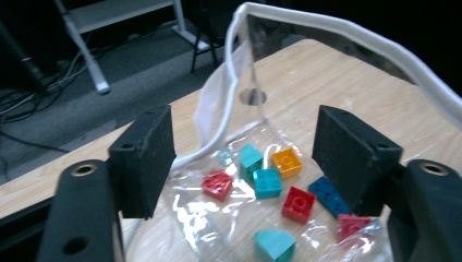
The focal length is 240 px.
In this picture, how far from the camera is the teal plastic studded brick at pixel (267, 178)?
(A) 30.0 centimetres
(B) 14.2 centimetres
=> (A)
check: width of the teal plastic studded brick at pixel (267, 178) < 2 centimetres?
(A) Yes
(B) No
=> (B)
